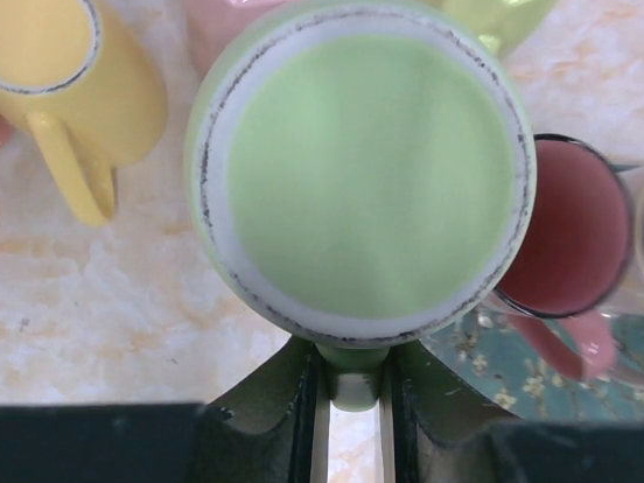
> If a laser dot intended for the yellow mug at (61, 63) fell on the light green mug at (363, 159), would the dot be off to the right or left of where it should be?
Right
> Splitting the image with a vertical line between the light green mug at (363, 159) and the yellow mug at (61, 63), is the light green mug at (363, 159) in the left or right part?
Right
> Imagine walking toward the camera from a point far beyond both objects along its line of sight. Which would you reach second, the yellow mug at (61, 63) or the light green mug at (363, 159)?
The light green mug
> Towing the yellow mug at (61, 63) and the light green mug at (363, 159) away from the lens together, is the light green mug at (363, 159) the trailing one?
Yes
